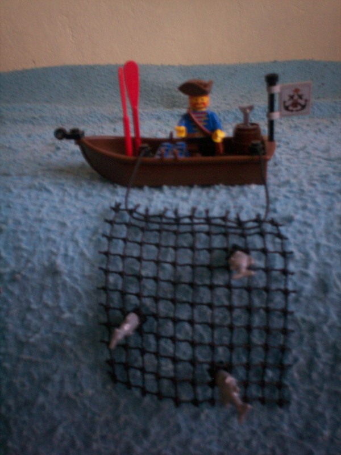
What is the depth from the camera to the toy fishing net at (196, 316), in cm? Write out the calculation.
Opposite edges: (192, 213), (192, 404)
Real size across the line of sight ≈ 9.0 cm
Apparent size = 404 - 213 = 191 px
Focal length ≈ 470 px
Distance from the camera = focal length * real size / apparent size = 470 * 9.0 / 191 = 22.1 cm
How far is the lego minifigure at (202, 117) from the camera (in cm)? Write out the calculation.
Opposite edges: (183, 82), (222, 154)
Real size across the line of sight ≈ 4.4 cm
Apparent size = sqrt((222 - 183)^2 + (154 - 82)^2) = 82 px
Distance from the camera = focal length * real size / apparent size = 470 * 4.4 / 82 = 25.2 cm
